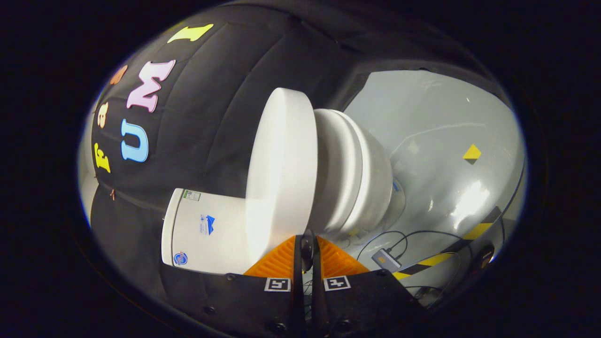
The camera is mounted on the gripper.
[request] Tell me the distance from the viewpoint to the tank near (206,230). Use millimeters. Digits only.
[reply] 383
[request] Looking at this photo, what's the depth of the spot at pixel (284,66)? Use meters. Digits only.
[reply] 0.560
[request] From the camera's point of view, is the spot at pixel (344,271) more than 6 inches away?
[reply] Nope
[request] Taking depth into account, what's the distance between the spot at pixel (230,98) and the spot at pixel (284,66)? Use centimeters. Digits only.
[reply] 31.8
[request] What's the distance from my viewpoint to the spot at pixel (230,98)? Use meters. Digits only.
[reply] 0.598
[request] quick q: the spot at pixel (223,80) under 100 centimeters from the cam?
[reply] Yep
